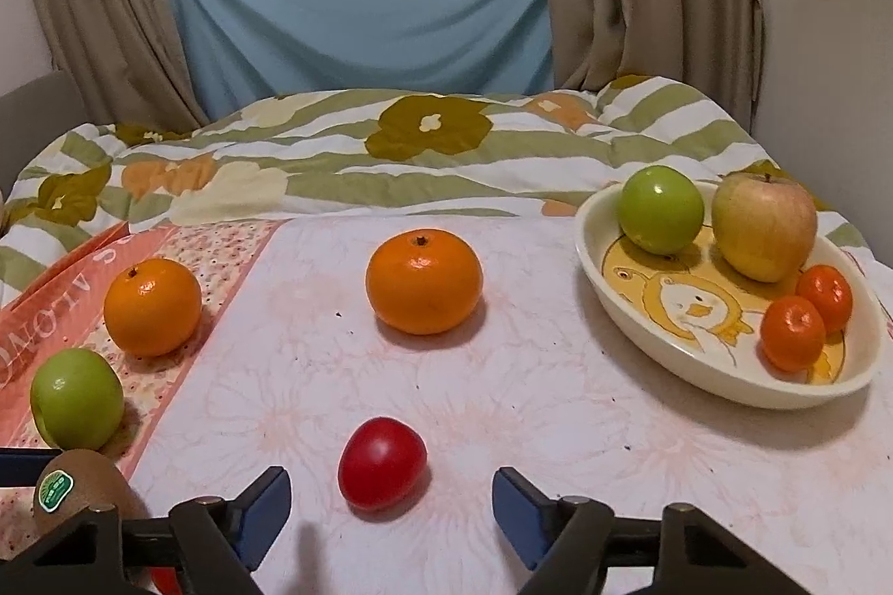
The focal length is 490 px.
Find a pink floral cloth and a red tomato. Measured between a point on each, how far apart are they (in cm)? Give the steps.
Pink floral cloth: pixel (511, 384), depth ≈ 21.7 cm
Red tomato: pixel (380, 469), depth ≈ 17.2 cm
Difference in the image plane ≈ 6.5 cm
Depth difference = 21.7 - 17.2 = 4.5 cm
Straight-line distance = √(difference in the image plane² + depth difference²) = √(6.5² + 4.5²) = 7.9 cm
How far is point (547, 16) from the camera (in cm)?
111.0
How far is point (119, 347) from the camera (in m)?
0.256
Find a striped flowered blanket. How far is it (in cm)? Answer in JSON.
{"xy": [380, 150], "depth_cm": 87.6}
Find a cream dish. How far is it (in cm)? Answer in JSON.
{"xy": [726, 377], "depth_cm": 16.1}
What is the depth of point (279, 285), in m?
0.300
